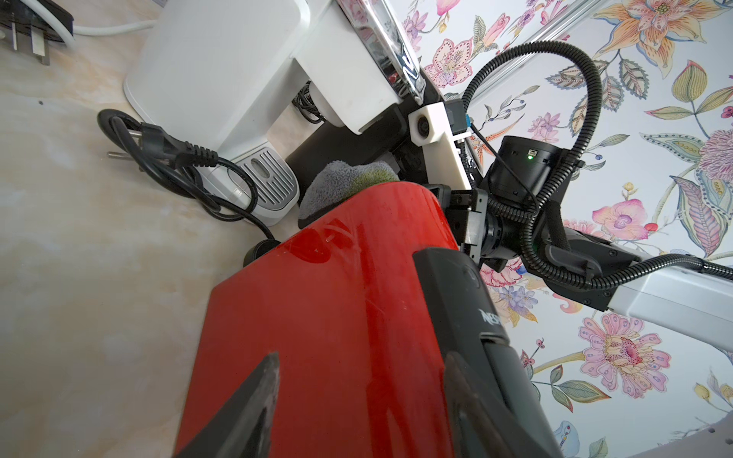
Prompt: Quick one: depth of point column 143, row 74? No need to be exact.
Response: 24 centimetres

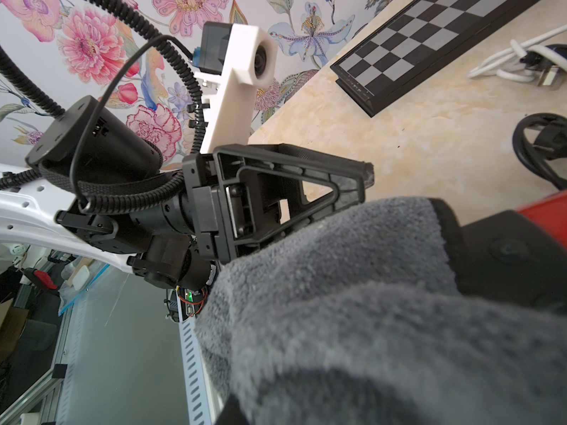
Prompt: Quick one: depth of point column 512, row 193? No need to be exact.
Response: 28 centimetres

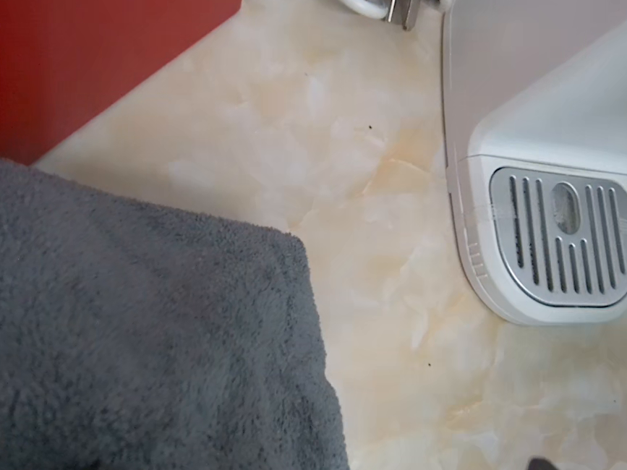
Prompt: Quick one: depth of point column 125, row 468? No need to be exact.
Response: 10 centimetres

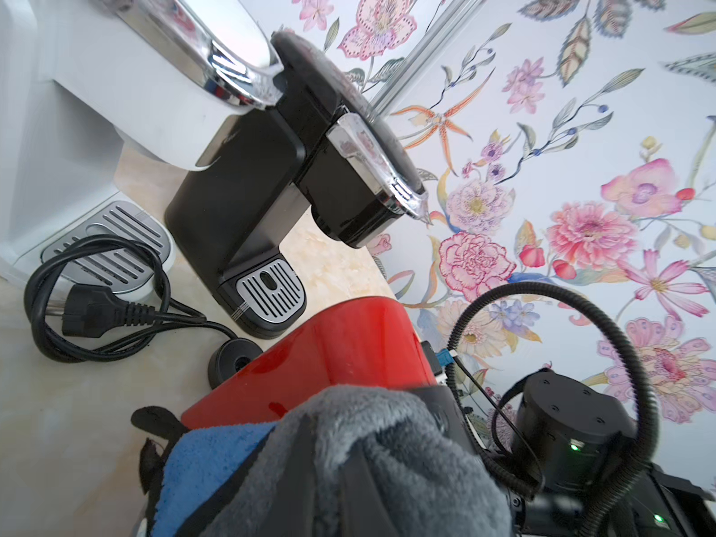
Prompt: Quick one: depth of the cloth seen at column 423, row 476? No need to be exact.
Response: 8 centimetres

